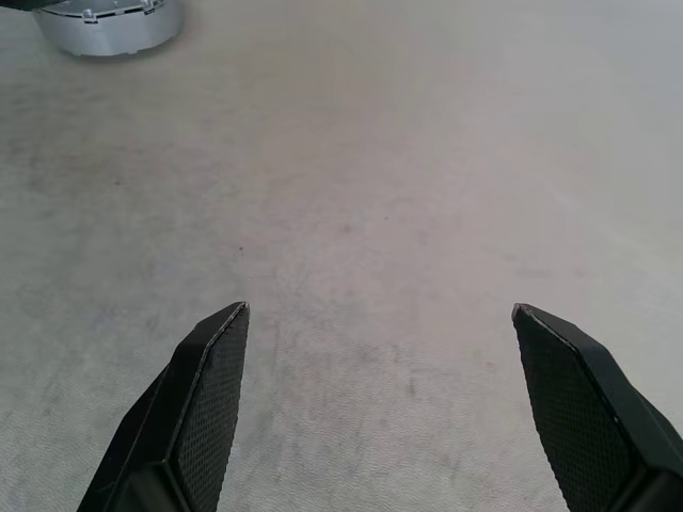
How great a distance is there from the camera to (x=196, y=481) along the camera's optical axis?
0.068 meters

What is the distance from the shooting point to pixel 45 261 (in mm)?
188

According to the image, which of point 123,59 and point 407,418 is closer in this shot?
point 407,418

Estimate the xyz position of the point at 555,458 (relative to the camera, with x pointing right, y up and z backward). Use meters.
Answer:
(0.044, -0.041, -0.083)

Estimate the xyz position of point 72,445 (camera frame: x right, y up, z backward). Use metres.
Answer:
(-0.091, -0.065, -0.143)

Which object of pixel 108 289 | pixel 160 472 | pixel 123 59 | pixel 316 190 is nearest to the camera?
pixel 160 472

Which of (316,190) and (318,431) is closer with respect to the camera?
(318,431)

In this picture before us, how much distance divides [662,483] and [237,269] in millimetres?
167

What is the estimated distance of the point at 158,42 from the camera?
0.295 m

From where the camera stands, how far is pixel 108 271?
0.617ft

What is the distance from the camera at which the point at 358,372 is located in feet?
0.566

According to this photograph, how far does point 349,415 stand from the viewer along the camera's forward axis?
0.529ft

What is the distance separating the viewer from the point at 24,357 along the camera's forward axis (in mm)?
160

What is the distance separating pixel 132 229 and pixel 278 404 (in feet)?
0.372

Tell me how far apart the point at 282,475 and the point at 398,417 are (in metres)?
0.048

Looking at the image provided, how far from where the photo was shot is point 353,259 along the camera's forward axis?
8.16 inches

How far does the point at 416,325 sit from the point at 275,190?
0.106 m

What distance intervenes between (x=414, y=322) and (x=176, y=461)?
0.141 metres

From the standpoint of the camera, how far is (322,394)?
0.541 feet

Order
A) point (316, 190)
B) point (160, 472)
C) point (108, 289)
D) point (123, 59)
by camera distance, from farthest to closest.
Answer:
point (123, 59), point (316, 190), point (108, 289), point (160, 472)

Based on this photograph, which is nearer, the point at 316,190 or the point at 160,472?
the point at 160,472

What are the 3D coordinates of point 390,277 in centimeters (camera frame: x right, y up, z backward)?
(2.6, -1.1, -20.4)

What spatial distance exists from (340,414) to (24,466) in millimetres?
108
